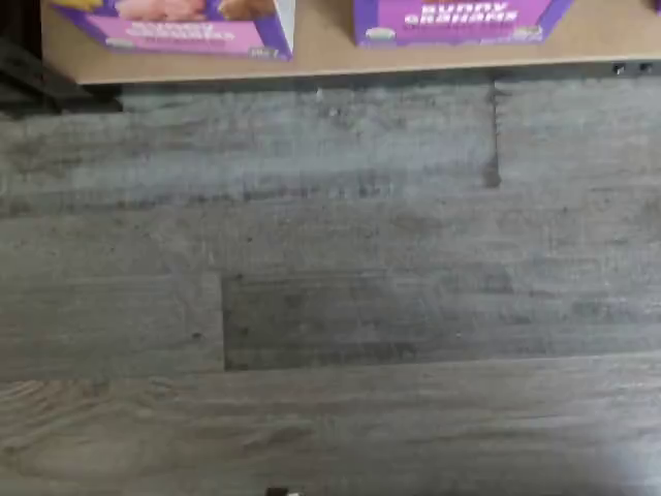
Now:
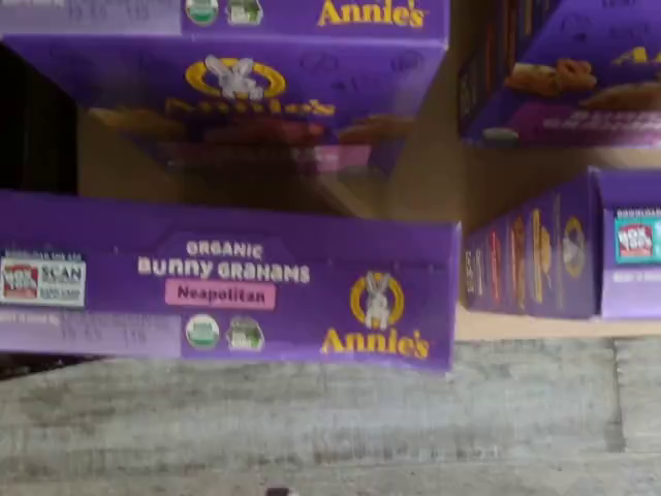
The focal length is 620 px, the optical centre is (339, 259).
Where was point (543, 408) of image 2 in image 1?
[432, 154]
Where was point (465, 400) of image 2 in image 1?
[368, 149]
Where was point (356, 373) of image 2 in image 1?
[279, 128]
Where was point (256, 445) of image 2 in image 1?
[197, 187]
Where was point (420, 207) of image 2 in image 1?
out of view
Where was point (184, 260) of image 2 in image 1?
out of view
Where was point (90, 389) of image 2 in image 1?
[60, 142]
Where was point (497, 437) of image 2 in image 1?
[393, 178]
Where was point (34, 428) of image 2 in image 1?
[16, 173]
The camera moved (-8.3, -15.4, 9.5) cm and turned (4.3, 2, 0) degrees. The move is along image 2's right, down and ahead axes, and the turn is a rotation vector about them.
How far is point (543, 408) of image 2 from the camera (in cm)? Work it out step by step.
Match in image 1: (432, 154)
Lens distortion: small
With the camera's turn undone = (432, 154) rotated by (-4.3, -2, 0) degrees = (409, 202)
Disparity in y = 202 − 408 = -206 px
Pixels from centre = 202 − 259 = -57 px
Depth = (focal length × move down − pixels from centre × move ahead) ÷ disparity = (620 × (-15.4) − (-57) × 9.5) ÷ (-206) = (-9548 − (-541.5)) ÷ (-206) = -9006.5 ÷ (-206) = 43.7 cm
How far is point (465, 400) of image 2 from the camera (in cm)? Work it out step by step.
Match in image 1: (368, 149)
Lens distortion: small
With the camera's turn undone = (368, 149) rotated by (-4.3, -2, 0) degrees = (346, 197)
Disparity in y = 197 − 400 = -203 px
Pixels from centre = 197 − 259 = -62 px
Depth = (focal length × move down − pixels from centre × move ahead) ÷ disparity = (620 × (-15.4) − (-62) × 9.5) ÷ (-203) = (-9548 − (-589)) ÷ (-203) = -8959 ÷ (-203) = 44.1 cm
